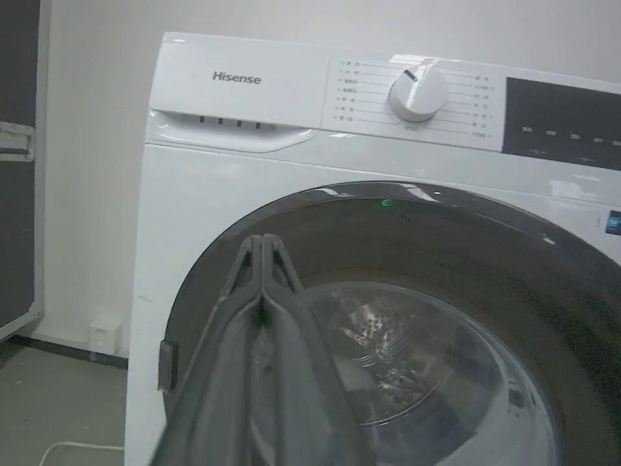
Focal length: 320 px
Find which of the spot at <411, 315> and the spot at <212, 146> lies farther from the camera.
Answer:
The spot at <411, 315>
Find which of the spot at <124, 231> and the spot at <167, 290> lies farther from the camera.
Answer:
The spot at <124, 231>
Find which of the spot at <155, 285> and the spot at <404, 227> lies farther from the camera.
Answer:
The spot at <155, 285>
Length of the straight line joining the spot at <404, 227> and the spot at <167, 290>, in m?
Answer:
0.280 m
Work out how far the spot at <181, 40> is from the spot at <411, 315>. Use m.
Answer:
0.426 m
